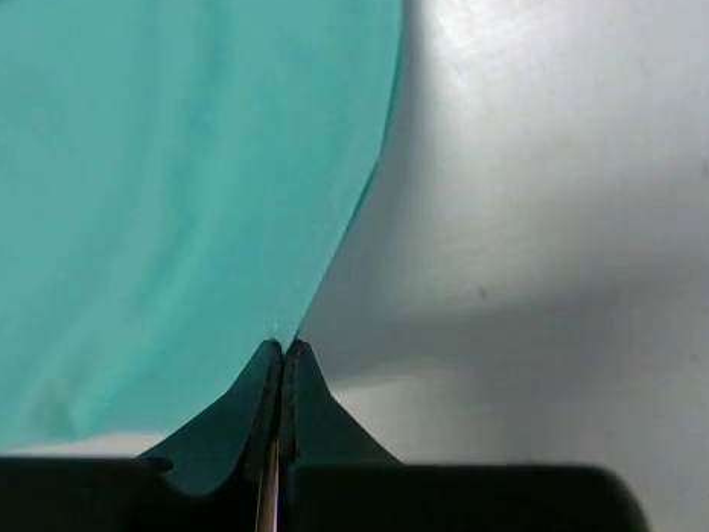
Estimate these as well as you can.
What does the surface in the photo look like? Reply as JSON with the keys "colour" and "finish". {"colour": "light grey", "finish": "smooth, slightly shiny"}
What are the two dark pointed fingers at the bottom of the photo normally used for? Gripping and holding things
At what distance from the camera does the spot at [32, 415] appear? Report lengths in centimetres. 25.1 cm.
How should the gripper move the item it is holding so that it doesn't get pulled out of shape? Lift gently, without tugging
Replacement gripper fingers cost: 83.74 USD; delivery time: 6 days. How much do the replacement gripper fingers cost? 83.74 USD
